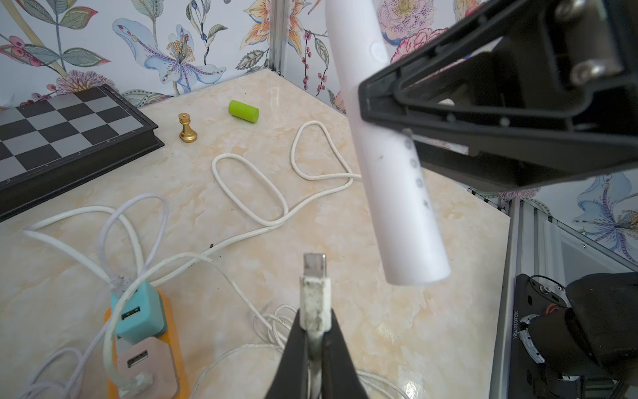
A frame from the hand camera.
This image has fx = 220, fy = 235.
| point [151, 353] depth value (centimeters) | 17.2 |
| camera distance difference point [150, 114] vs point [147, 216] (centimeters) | 12.6 |
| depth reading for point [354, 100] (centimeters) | 8.7 |
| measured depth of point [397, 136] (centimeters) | 8.0 |
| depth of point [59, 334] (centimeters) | 22.2 |
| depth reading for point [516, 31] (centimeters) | 7.7 |
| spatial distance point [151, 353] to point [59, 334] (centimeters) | 13.9 |
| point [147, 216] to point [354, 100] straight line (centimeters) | 34.5 |
